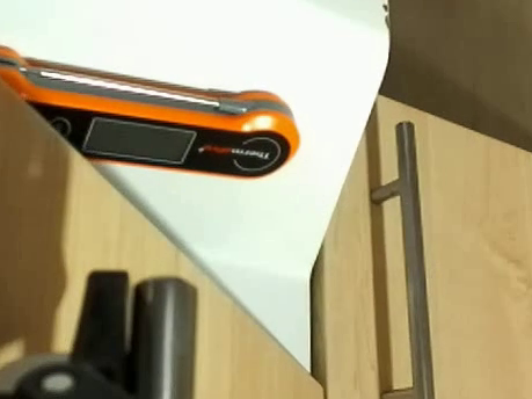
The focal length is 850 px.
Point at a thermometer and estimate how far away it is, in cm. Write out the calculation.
Pixel: (158, 122)
Endpoints: (125, 163), (140, 79)
Size in the image = sqrt((140 - 125)^2 + (163 - 79)^2) = 85 px
Actual size: about 3.8 cm
Distance from the camera = focal length * actual size / size in the image = 850 * 3.8 / 85 = 38.0 cm
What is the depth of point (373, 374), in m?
0.498
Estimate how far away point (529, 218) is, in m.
0.628
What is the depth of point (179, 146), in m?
0.370
